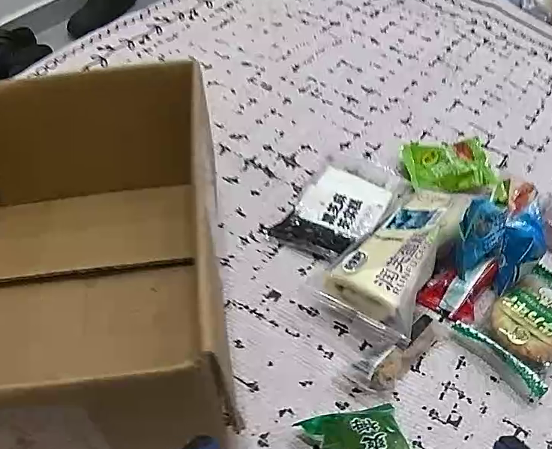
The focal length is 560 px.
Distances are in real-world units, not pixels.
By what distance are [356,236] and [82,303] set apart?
165 millimetres

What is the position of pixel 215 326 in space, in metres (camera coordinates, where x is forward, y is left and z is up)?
(0.194, 0.022, -0.035)

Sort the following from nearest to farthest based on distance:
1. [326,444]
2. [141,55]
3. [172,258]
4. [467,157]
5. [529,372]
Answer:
1. [326,444]
2. [529,372]
3. [172,258]
4. [467,157]
5. [141,55]

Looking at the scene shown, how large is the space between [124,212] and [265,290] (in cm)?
10.7

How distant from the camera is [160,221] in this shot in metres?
0.344

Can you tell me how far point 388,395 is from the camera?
0.271 m

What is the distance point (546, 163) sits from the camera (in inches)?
16.49

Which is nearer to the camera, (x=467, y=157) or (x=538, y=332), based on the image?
(x=538, y=332)

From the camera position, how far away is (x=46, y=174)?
1.129 ft

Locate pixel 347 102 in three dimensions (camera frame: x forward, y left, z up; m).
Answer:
(0.453, -0.057, 0.102)

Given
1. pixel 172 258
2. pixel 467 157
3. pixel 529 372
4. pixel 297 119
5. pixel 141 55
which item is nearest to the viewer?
pixel 529 372

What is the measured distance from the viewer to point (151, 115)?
1.068 ft

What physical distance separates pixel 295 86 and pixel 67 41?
3.767ft

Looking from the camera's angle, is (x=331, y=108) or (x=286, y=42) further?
(x=286, y=42)

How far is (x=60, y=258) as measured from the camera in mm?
324

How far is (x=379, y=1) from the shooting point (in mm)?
579

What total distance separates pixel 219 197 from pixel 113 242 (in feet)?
0.258

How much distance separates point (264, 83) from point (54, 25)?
4.049 feet

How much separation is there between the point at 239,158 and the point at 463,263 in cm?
17.6

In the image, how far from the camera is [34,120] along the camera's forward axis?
1.036 ft

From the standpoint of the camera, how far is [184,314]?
300mm

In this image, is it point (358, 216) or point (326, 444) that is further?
point (358, 216)

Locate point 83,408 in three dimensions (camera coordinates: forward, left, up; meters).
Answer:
(0.181, 0.069, -0.062)
